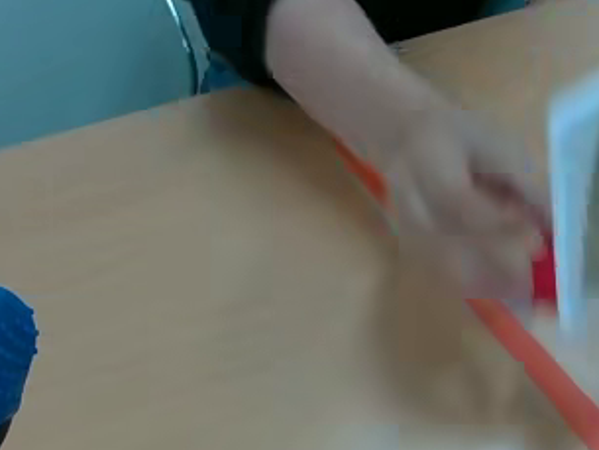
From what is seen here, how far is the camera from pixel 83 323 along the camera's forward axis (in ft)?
1.558

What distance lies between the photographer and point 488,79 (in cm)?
66.7

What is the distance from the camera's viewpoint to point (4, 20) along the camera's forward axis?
1028 millimetres

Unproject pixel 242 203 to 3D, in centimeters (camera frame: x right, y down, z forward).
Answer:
(-4.1, -1.5, 55.9)

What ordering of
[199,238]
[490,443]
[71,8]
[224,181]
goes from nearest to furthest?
1. [490,443]
2. [199,238]
3. [224,181]
4. [71,8]

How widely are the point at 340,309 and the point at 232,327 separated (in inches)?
2.60

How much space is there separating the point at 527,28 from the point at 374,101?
1.057 feet

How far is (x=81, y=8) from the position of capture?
108.8 centimetres

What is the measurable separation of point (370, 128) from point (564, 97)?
0.233 m

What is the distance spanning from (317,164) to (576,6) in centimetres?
35.1

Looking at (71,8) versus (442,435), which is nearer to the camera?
(442,435)

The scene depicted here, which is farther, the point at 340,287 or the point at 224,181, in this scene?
the point at 224,181

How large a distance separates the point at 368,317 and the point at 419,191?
94 mm

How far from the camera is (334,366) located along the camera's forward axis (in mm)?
431

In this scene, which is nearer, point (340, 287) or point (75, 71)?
point (340, 287)

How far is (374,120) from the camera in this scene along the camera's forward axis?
1.570ft

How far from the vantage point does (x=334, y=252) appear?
50.7cm

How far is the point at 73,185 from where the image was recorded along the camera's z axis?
1.955 feet

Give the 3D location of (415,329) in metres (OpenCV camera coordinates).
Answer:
(0.067, 0.061, 0.448)

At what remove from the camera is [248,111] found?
659 millimetres

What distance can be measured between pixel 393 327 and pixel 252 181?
181mm

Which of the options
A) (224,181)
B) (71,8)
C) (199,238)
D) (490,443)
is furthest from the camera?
(71,8)

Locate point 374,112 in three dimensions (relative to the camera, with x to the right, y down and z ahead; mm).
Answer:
(45, -68, 479)
